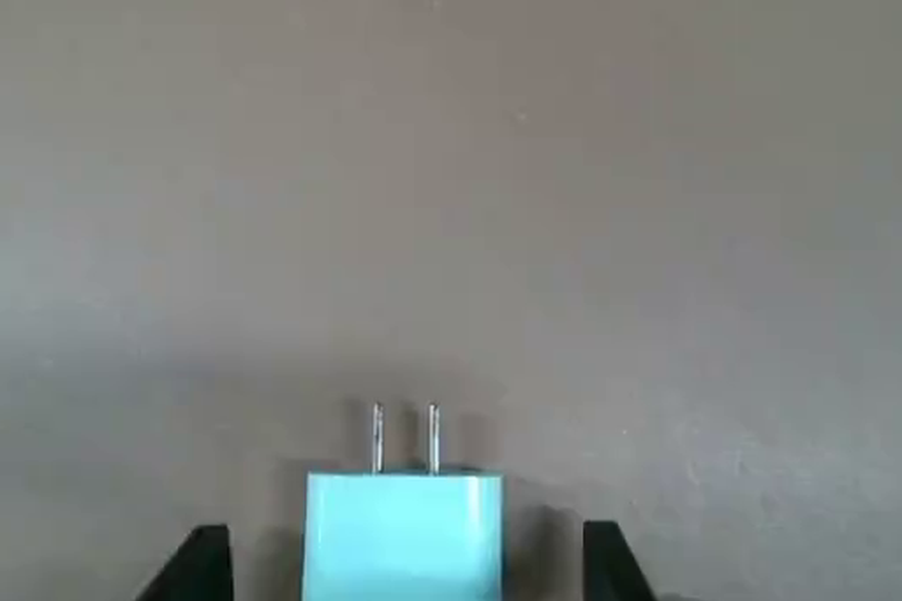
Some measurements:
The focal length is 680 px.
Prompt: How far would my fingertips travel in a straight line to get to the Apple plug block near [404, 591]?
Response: From the end effector fingertips to the Apple plug block near [404, 591] it is 1.7 cm.

